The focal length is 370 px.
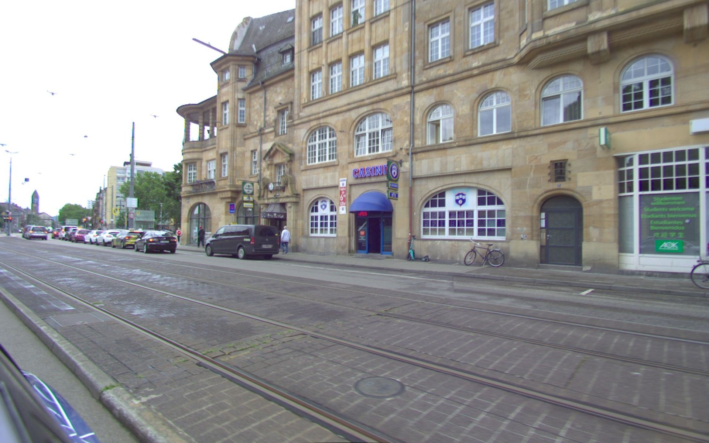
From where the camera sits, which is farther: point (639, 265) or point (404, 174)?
point (404, 174)

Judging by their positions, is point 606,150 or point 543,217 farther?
point 543,217

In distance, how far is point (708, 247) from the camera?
9819 millimetres

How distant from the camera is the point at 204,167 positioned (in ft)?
107

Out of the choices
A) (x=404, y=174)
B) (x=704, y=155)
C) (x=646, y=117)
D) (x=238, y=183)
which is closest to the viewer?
(x=704, y=155)

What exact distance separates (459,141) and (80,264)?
16549 mm

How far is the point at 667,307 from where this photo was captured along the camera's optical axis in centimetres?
762

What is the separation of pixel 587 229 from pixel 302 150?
16.5 m

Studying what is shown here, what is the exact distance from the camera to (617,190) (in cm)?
1293

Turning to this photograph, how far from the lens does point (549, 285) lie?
448 inches

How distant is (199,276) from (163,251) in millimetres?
14154

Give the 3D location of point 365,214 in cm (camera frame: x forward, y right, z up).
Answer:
(2105, 93, 32)

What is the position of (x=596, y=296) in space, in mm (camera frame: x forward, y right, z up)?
(9182, 6165, -1841)

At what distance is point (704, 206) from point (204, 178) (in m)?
32.0

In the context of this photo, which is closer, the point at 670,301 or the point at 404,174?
the point at 670,301

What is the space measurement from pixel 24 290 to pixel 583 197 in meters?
16.8

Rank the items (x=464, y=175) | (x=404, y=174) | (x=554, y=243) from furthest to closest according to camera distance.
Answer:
(x=404, y=174) > (x=464, y=175) > (x=554, y=243)

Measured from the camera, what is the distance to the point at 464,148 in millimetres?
16580

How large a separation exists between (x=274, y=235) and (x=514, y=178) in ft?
39.9

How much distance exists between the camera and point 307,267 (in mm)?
16339

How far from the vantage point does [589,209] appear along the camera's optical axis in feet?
43.9

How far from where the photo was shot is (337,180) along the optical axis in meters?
21.7

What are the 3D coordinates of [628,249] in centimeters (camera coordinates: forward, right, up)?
(1285, 975, -97)
